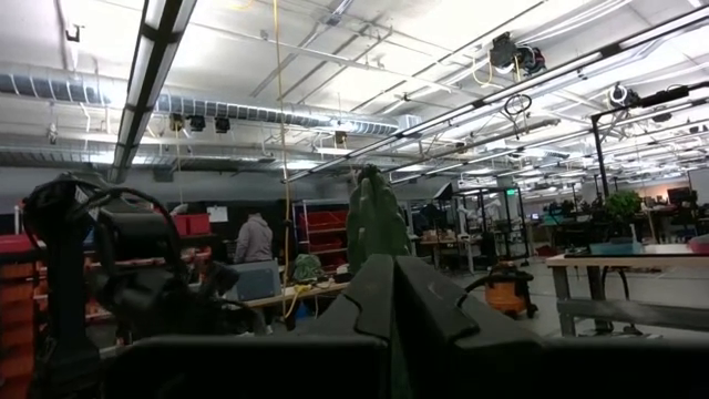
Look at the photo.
[request] How far back from the lens is pixel <420, 216>?
[reply] 5.4 metres
[request] What distance separates pixel <619, 223> from the camera?
[reply] 2.5 metres
[request] Between pixel <458, 228> and pixel <279, 277>, which is at greater depth?
[reply] Pixel <458, 228>
[request] Tell me: pixel <458, 297> or pixel <191, 165>, which is nearer the camera?
[reply] Pixel <458, 297>
[request] Camera-to-pixel <481, 181> range?
[reply] 5.4 metres
